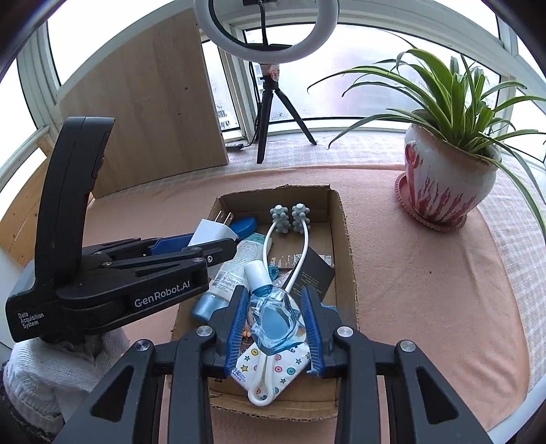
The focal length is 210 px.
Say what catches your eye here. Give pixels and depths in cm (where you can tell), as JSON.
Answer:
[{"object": "box", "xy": [340, 218], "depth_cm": 24.3}, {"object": "blue-capped tube", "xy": [229, 276], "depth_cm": 23.1}, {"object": "ring light tripod", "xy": [269, 102]}, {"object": "tissue pack", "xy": [285, 369], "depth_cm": 16.9}, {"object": "small clear blue bottle", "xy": [274, 311]}, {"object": "potted plant", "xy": [447, 174], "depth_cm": 18.3}]

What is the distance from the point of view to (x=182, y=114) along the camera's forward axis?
38.6 cm

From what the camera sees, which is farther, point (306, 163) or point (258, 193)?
point (306, 163)

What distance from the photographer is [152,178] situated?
504 millimetres

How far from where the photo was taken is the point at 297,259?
0.276 metres

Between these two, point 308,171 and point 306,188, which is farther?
point 308,171

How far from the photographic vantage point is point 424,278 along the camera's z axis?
22.6 centimetres

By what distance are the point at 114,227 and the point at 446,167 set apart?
0.655 meters

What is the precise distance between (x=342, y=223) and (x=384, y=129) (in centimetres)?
43.8

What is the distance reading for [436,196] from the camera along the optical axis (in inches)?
8.58

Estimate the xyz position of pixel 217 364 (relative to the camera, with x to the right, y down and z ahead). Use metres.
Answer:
(-0.020, 0.046, 0.064)

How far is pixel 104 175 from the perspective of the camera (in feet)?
1.622

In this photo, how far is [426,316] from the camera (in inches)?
7.74

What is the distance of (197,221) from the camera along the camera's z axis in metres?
0.365

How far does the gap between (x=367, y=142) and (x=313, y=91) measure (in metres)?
0.199

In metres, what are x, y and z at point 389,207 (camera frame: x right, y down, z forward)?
(0.192, -0.049, 0.309)

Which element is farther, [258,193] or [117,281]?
[258,193]

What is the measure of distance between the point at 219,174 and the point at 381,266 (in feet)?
1.250
